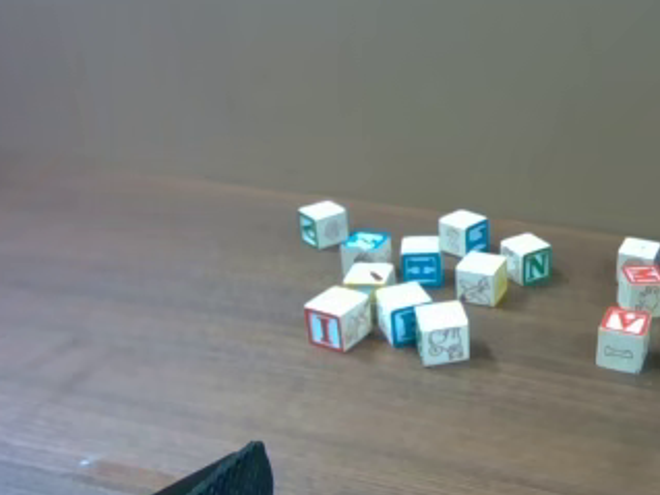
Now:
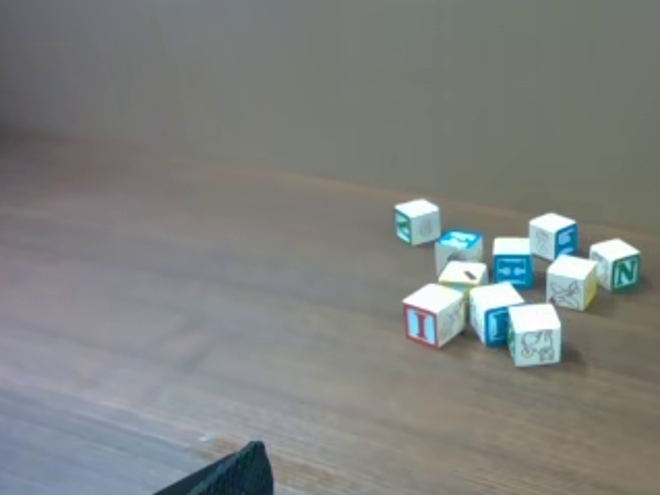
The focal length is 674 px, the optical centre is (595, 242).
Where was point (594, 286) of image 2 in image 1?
[505, 281]
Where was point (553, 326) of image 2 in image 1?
[460, 323]
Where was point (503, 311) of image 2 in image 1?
[409, 311]
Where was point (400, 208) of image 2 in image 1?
[304, 211]
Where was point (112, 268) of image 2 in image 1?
out of view
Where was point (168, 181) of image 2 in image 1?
[48, 191]
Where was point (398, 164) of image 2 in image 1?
[302, 166]
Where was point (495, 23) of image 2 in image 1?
[395, 19]
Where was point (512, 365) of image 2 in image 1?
[420, 365]
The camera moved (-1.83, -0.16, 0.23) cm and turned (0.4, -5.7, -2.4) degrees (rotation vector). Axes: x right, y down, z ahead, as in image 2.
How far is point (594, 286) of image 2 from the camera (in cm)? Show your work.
Match in image 1: (505, 281)
Lens distortion: small
With the camera's turn undone = (505, 281) rotated by (-0.4, 5.7, 2.4) degrees = (571, 283)
Parallax in x = 571 - 594 = -23 px
Pixels from centre = 571 - 595 = -24 px
Depth = (focal length * move right - pixels from centre * move ahead) / parallax = (674 * (-1.83) - (-24) * 0.23) / (-23) = (-1233.42 - (-5.52)) / (-23) = -1227.9 / (-23) = 53.4 cm
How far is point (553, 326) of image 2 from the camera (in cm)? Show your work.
Match in image 1: (460, 323)
Lens distortion: small
With the camera's turn undone = (460, 323) rotated by (-0.4, 5.7, 2.4) degrees = (525, 322)
Parallax in x = 525 - 553 = -28 px
Pixels from centre = 525 - 595 = -70 px
Depth = (focal length * move right - pixels from centre * move ahead) / parallax = (674 * (-1.83) - (-70) * 0.23) / (-28) = (-1233.42 - (-16.1)) / (-28) = -1217.32 / (-28) = 43.5 cm
